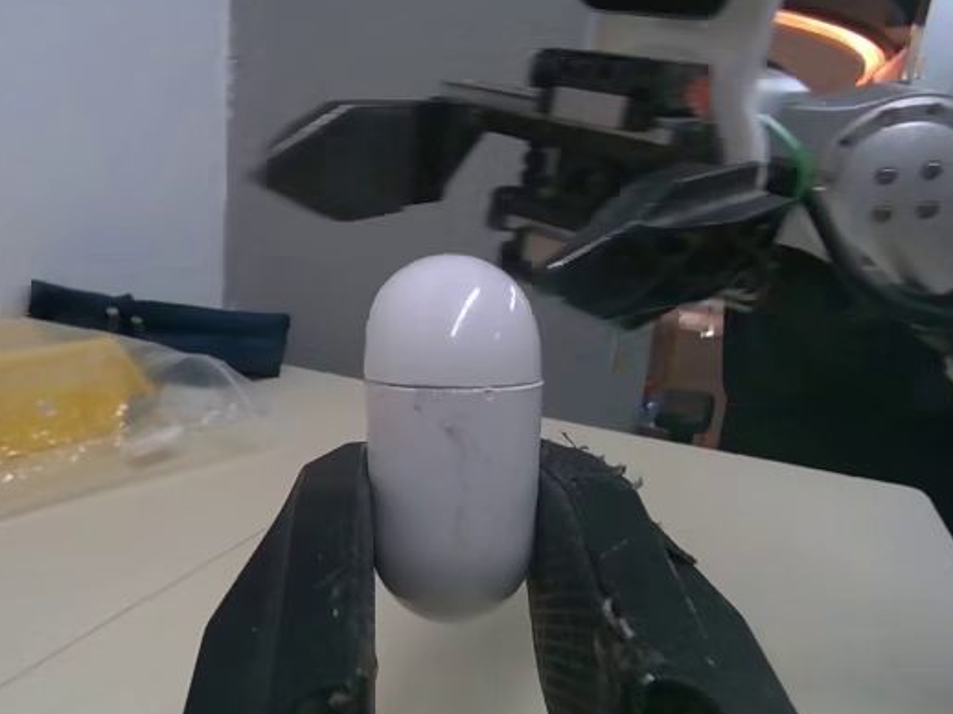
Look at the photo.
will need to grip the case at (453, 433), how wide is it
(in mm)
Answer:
20
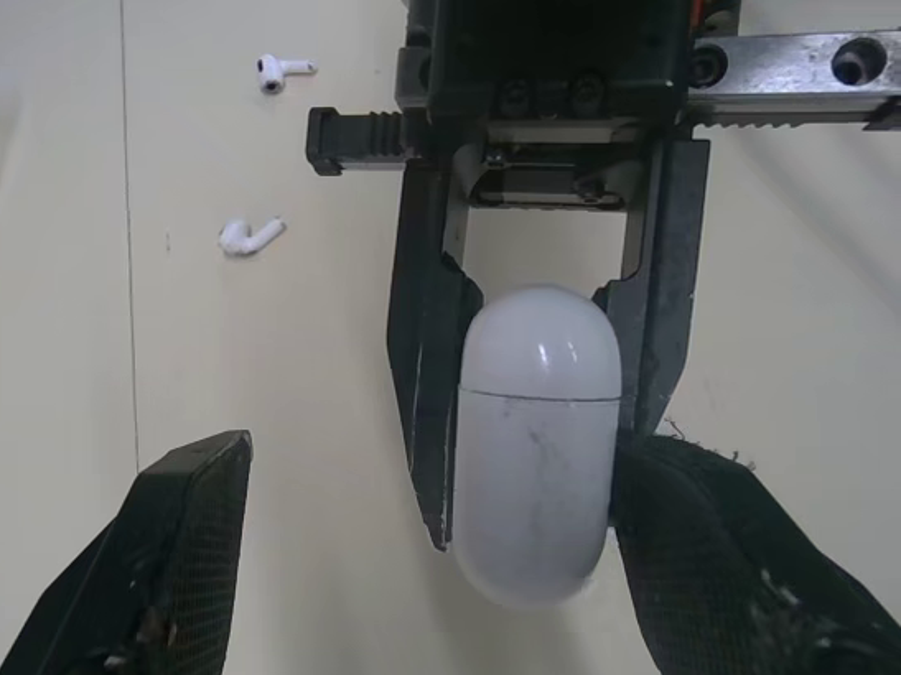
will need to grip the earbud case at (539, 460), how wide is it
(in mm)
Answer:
22
